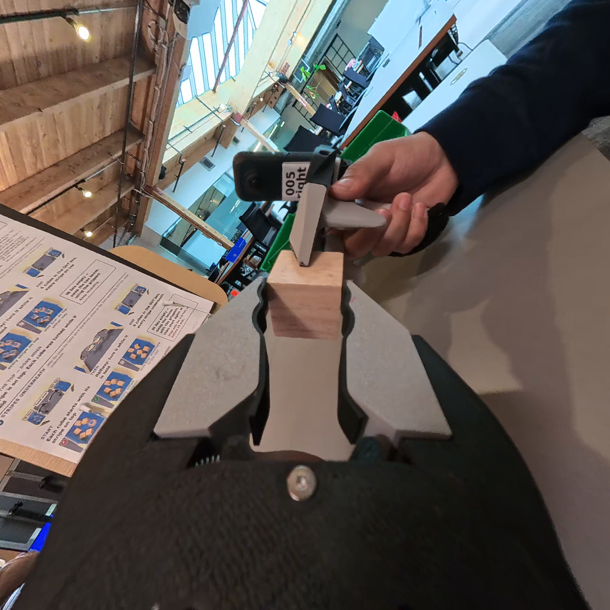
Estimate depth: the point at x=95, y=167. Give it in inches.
Approx. 159in
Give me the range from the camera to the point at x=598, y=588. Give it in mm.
Approx. 95mm
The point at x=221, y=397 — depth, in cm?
Approx. 7cm
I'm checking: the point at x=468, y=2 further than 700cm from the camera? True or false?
False
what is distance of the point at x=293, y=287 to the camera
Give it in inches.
Approx. 5in
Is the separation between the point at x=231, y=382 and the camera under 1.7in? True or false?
False
